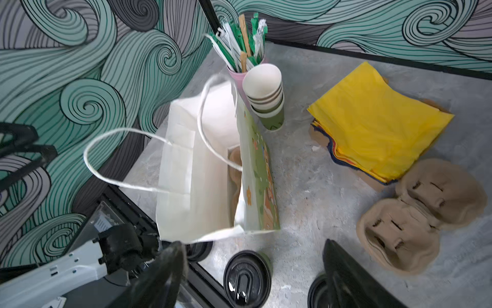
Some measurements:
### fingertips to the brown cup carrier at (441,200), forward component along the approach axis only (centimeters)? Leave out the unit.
19.7

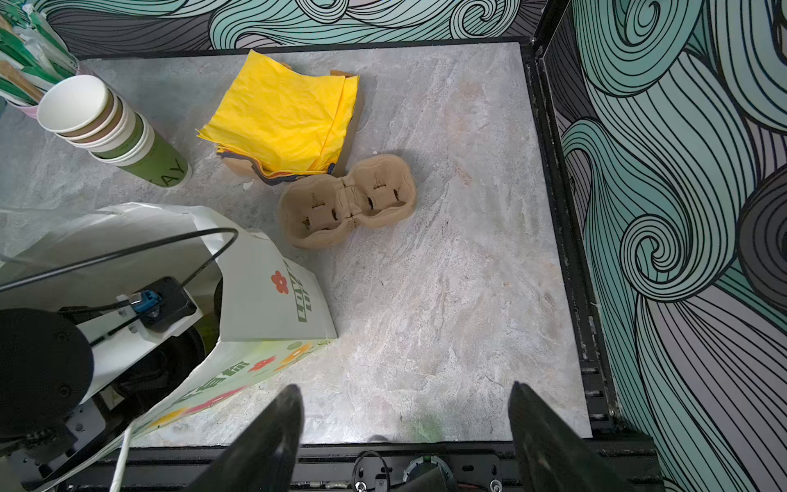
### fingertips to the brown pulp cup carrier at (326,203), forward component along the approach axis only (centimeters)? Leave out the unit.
39.0

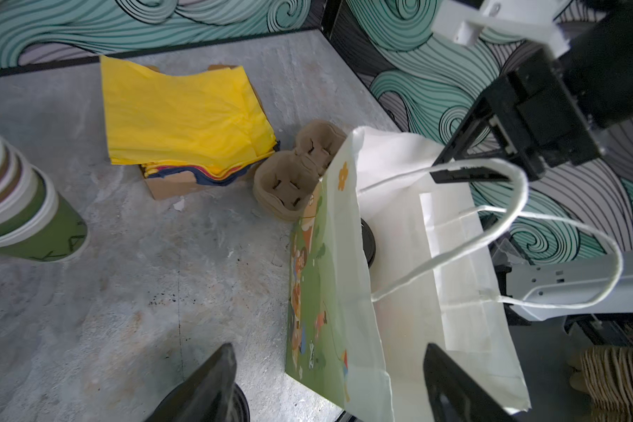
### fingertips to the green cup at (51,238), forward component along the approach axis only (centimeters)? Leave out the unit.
16.0

